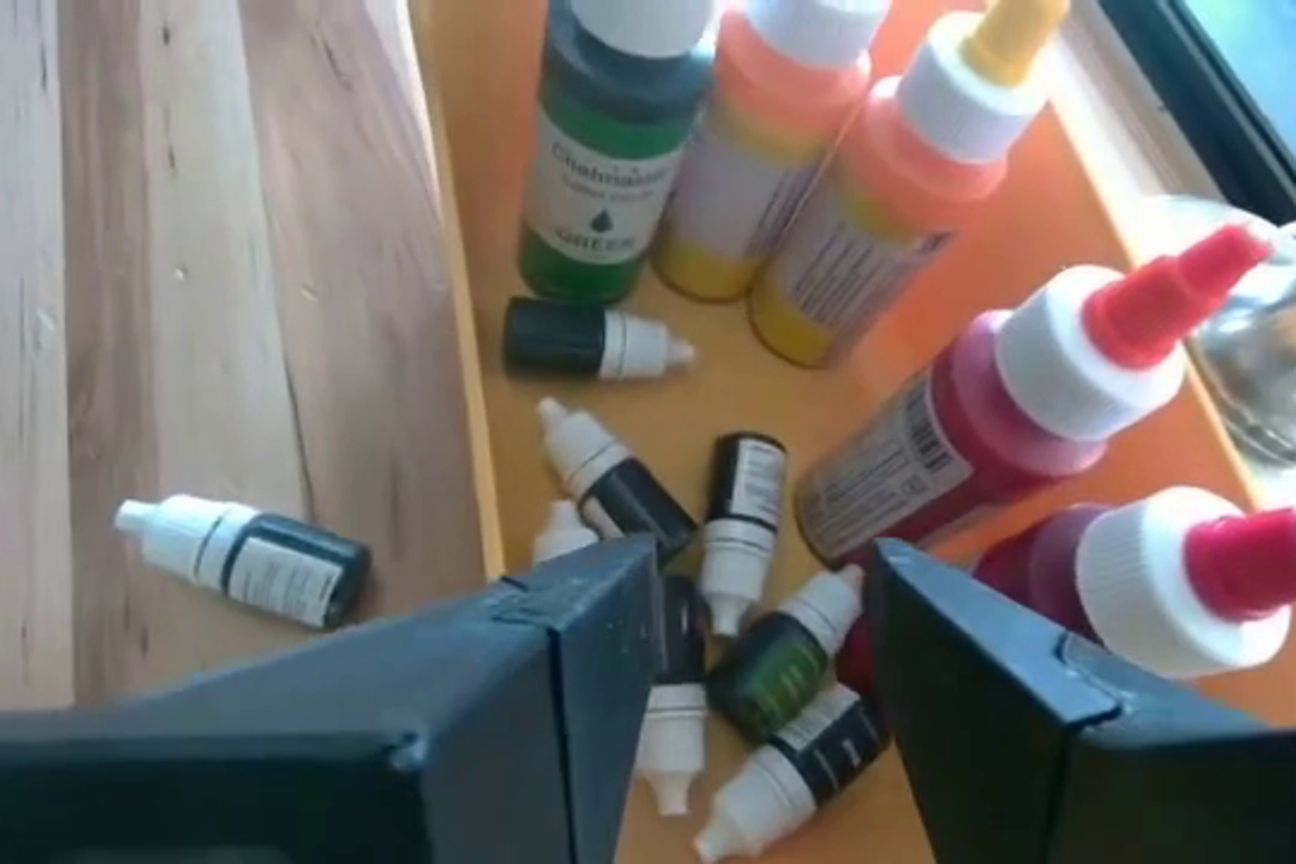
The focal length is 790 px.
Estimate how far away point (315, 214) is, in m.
0.207
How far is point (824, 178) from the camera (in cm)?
18.4
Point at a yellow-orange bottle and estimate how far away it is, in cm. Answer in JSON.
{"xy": [918, 164], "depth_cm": 16.4}
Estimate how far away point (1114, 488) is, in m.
0.168
